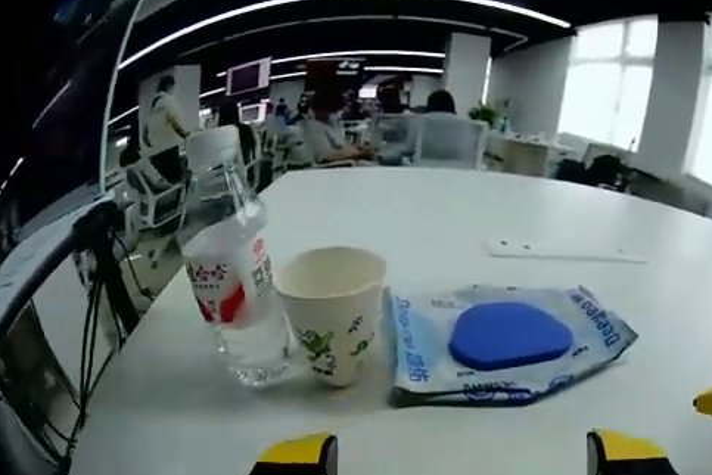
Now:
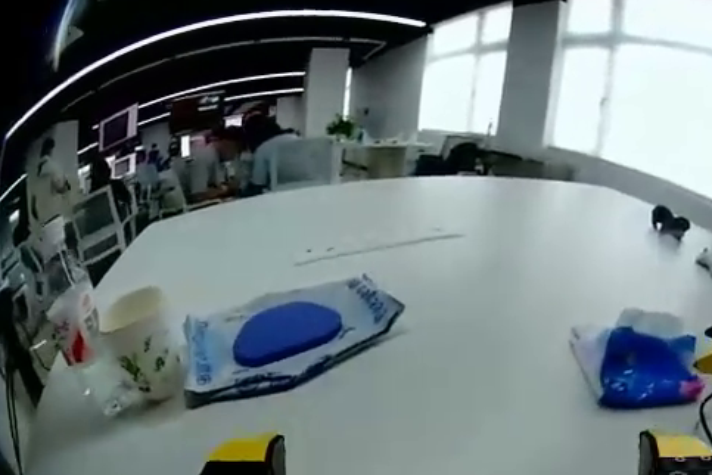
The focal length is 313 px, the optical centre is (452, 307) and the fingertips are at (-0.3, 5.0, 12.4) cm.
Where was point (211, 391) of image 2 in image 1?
[430, 393]
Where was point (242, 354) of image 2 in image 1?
[463, 353]
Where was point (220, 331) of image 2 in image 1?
[426, 316]
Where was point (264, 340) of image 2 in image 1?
[490, 341]
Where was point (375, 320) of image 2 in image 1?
[606, 344]
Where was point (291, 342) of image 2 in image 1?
[524, 351]
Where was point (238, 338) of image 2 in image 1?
[455, 331]
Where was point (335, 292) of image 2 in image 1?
[557, 302]
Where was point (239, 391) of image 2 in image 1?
[468, 398]
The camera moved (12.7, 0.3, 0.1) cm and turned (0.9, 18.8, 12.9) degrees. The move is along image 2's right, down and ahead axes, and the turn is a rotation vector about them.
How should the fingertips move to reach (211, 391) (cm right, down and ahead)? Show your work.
In image 1: (430, 393)
Lens distortion: too large to triangulate
Depth ≈ 18.9 cm
Right of the camera ≈ -19.4 cm
Down from the camera ≈ 6.8 cm
From the fingertips = (right, down, depth) - fingertips = (-19.4, 6.8, 18.9) - (-0.3, 5.0, 12.4) = (-19.1, 1.8, 6.5) cm
Between the fingers? no
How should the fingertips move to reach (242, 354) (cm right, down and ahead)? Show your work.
In image 1: (463, 353)
Lens distortion: too large to triangulate
Depth ≈ 22.7 cm
Right of the camera ≈ -18.4 cm
Down from the camera ≈ 4.2 cm
From the fingertips = (right, down, depth) - fingertips = (-18.4, 4.2, 22.7) - (-0.3, 5.0, 12.4) = (-18.1, -0.8, 10.3) cm
Between the fingers? no
